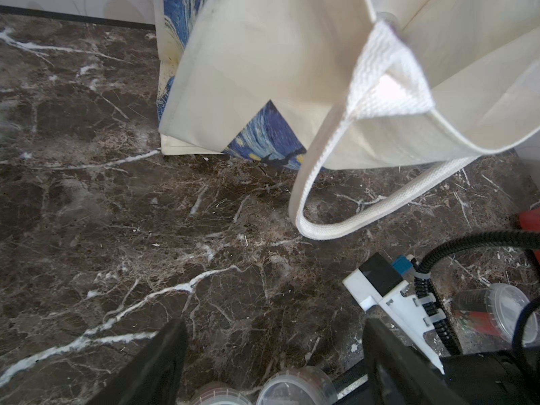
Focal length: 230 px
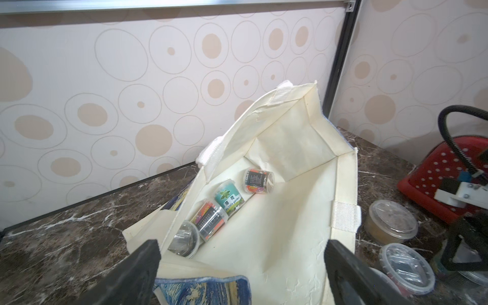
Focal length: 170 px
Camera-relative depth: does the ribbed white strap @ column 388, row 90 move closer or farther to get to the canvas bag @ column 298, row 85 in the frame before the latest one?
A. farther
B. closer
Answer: A.
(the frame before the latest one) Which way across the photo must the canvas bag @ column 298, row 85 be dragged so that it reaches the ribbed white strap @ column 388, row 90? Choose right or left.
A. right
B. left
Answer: A.
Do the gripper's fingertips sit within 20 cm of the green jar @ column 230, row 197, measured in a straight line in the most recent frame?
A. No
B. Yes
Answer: A.
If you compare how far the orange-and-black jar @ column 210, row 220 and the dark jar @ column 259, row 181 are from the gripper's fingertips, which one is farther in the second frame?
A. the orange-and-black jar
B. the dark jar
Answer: B.
